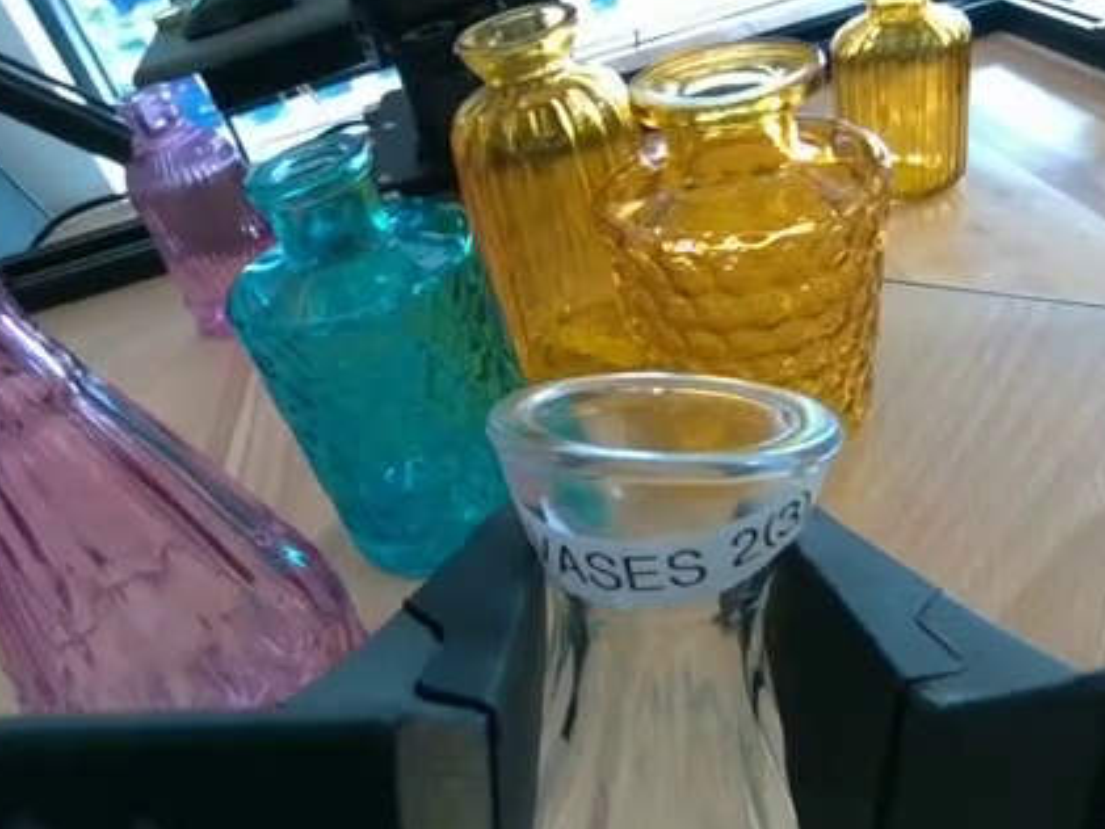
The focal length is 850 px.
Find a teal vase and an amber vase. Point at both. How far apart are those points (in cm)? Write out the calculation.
Teal vase: pixel (366, 318), depth ≈ 18.5 cm
Amber vase: pixel (744, 219), depth ≈ 18.8 cm
Gap in the image plane ≈ 8.6 cm
Depth gap = 18.8 − 18.5 = 0.3 cm
Distance = √(gap in the image plane² + depth gap²) = √(8.6² + 0.3²) = 8.6 cm
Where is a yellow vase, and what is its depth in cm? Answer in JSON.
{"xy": [901, 45], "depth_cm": 38.4}
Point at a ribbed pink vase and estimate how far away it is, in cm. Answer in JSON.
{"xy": [161, 602], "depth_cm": 16.2}
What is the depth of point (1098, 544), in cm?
19.1
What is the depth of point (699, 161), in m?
0.19
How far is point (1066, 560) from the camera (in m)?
0.19
